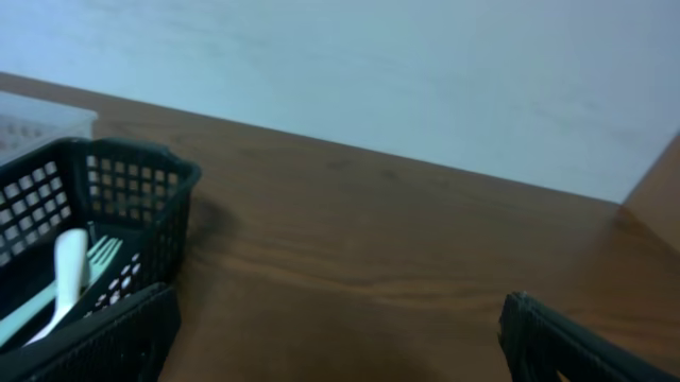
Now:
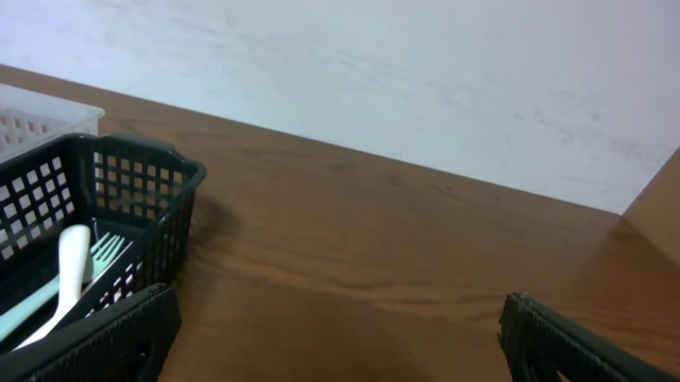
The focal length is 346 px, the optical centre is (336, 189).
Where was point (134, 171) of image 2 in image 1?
[129, 173]
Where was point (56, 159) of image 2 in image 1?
[50, 164]
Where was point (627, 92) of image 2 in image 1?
[623, 81]
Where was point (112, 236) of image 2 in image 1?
[109, 239]
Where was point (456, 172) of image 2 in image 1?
[454, 166]
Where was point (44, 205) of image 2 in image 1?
[39, 210]
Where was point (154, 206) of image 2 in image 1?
[150, 208]
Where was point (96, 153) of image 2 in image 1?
[90, 156]
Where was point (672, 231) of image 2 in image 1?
[671, 219]
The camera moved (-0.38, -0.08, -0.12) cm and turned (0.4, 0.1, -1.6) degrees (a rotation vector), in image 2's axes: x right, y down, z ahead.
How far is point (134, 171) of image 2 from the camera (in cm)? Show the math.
Same point in image 1: (129, 173)
Lens distortion: small
With the camera's turn undone = (129, 173) rotated by (-0.4, -0.1, 1.6) degrees = (129, 170)
Parallax in x = 129 − 134 = -5 px, too small to triangulate
Depth ≈ 30.9 cm
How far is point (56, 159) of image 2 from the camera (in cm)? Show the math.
Same point in image 1: (50, 164)
Lens distortion: small
With the camera's turn undone = (50, 164) rotated by (-0.4, -0.1, 1.6) degrees = (50, 158)
Parallax in x = 50 − 56 = -6 px, too small to triangulate
Depth ≈ 28.8 cm
